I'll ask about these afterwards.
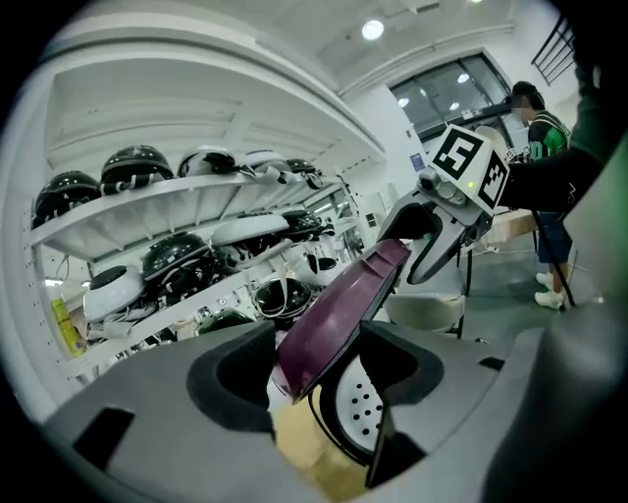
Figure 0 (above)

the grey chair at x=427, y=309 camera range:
63.2 cm
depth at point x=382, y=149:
332.8 cm
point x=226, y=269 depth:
58.6 cm
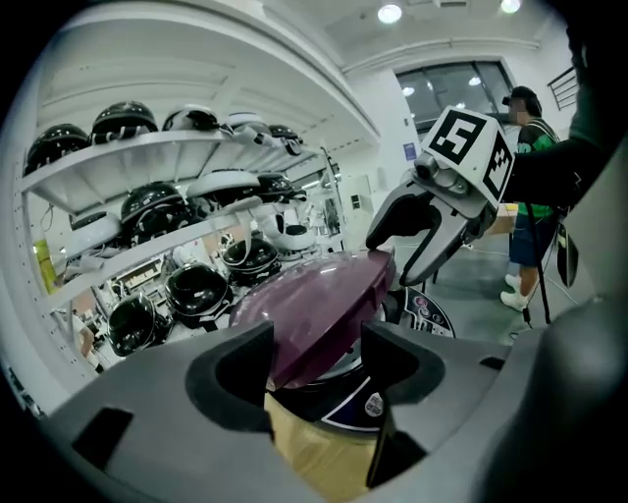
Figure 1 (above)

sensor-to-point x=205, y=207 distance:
58.0 cm
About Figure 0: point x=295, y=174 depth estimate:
87.3 cm
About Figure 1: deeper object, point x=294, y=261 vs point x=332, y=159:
point x=332, y=159
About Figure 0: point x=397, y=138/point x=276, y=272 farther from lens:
point x=397, y=138
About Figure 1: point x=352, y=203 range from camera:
411.6 cm
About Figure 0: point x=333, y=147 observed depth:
256.6 cm
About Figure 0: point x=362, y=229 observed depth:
141.9 cm
